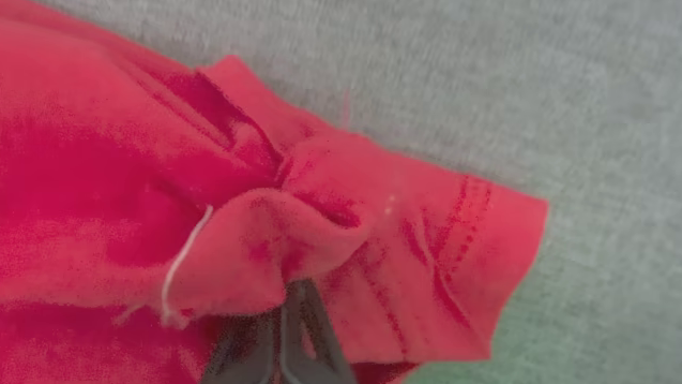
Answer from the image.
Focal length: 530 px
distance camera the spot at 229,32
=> 12.4 cm
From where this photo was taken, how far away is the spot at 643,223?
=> 12.5 cm
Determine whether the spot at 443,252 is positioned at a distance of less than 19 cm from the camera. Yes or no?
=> yes
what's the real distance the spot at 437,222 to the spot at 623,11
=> 7.0 cm
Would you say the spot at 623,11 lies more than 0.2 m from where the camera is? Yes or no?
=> no
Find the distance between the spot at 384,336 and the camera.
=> 10.7 cm
